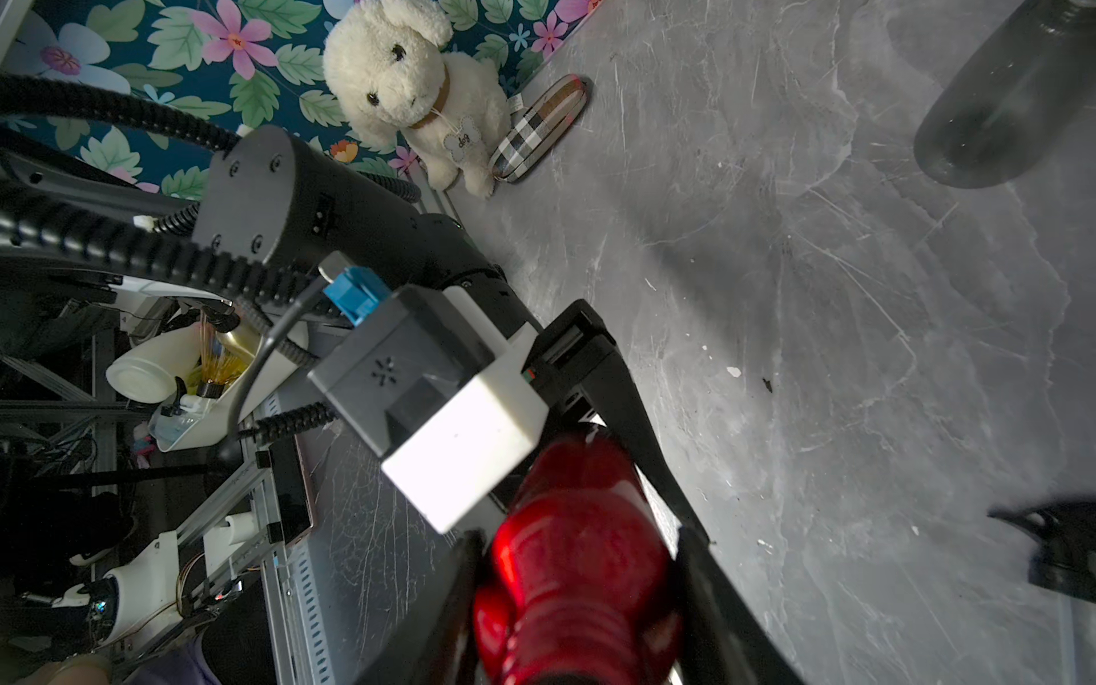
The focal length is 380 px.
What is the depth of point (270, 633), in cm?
63.1
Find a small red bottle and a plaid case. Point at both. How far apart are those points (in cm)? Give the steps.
Small red bottle: pixel (576, 617), depth ~ 6.4 cm
Plaid case: pixel (546, 120), depth ~ 50.1 cm
Gap across the image ~ 30.5 cm
Depth gap = 50.1 - 6.4 = 43.7 cm
Total distance = sqrt(gap across the image**2 + depth gap**2) = sqrt(30.5**2 + 43.7**2) = 53.3 cm
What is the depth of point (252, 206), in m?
0.13
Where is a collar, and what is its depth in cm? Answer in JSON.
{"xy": [443, 93], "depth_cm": 46.4}
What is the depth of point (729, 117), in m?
0.43
